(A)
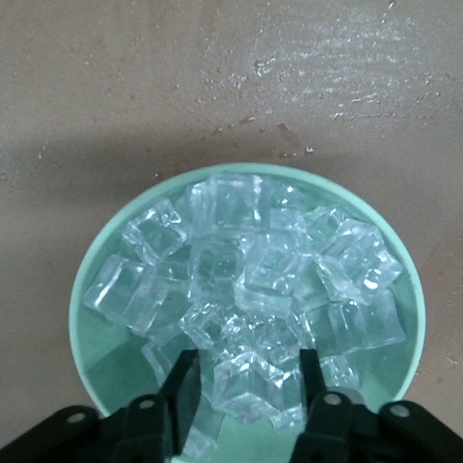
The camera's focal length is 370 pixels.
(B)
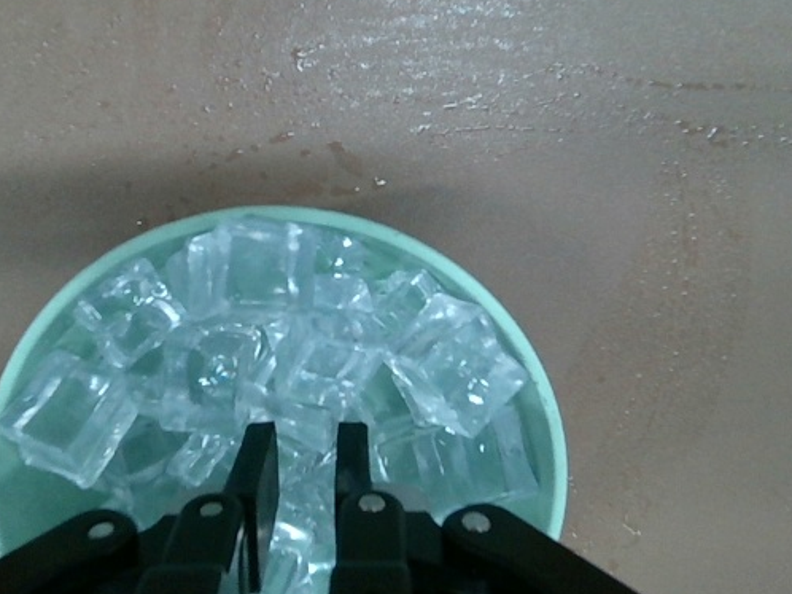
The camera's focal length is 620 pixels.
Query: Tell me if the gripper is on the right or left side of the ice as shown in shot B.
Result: right
